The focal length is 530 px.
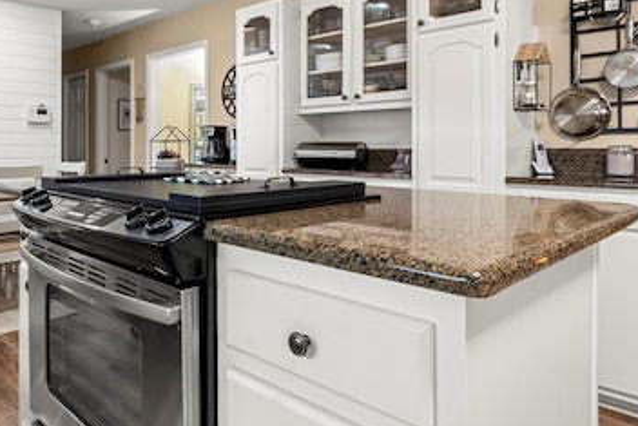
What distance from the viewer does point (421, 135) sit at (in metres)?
3.06

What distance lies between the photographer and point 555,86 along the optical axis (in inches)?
117

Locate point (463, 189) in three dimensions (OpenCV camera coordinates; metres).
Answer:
(0.70, -0.13, 2.89)

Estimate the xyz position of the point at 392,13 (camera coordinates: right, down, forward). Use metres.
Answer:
(0.42, -1.20, 3.24)

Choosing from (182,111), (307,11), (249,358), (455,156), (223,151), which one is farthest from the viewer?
(182,111)

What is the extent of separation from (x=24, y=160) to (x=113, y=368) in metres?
4.04

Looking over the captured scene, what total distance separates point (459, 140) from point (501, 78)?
0.36 meters

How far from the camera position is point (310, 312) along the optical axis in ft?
2.83

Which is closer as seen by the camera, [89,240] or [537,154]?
[89,240]

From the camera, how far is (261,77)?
3813mm

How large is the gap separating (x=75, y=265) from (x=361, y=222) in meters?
0.67

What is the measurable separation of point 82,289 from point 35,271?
1.09ft

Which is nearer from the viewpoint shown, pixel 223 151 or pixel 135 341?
pixel 135 341

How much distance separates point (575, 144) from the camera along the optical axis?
9.61 ft

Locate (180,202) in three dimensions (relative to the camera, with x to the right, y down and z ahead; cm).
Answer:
(-26, -2, 98)

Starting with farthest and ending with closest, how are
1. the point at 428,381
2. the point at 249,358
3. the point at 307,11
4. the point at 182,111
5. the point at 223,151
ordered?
the point at 182,111 → the point at 223,151 → the point at 307,11 → the point at 249,358 → the point at 428,381

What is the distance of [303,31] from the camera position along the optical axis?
366 centimetres

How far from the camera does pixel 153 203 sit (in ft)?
3.37

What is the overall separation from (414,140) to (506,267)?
2.45 metres

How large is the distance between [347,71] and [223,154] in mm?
1493

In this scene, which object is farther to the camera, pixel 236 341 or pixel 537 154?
pixel 537 154

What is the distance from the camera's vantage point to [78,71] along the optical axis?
21.3 feet

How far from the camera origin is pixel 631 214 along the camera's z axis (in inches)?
50.2
